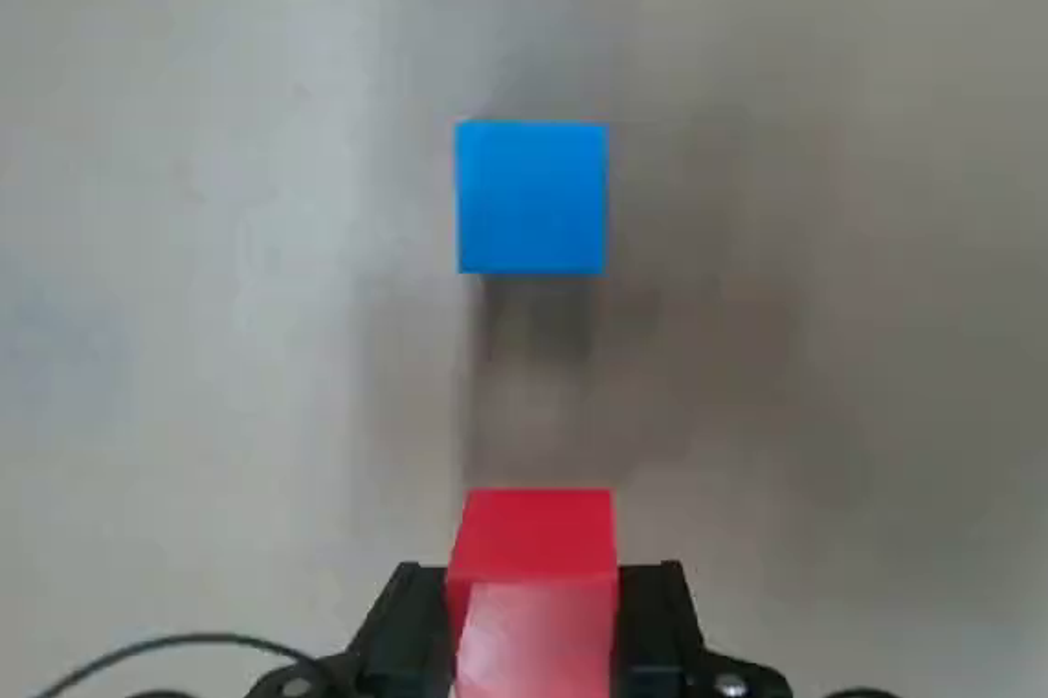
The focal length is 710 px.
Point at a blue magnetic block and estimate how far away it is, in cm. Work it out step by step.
Pixel: (533, 179)
Opposite edges: (531, 123), (531, 274)
Size in the image = 274 - 123 = 151 px
Physical size: about 3.5 cm
Depth = focal length * physical size / size in the image = 710 * 3.5 / 151 = 16.5 cm
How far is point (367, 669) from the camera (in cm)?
10.6
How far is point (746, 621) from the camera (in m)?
0.245
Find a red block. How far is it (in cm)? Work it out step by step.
Pixel: (533, 564)
Opposite edges: (448, 599), (615, 599)
Size in the image = 615 - 448 = 167 px
Physical size: about 3.0 cm
Depth = focal length * physical size / size in the image = 710 * 3.0 / 167 = 12.8 cm
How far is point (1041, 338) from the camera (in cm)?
23.2
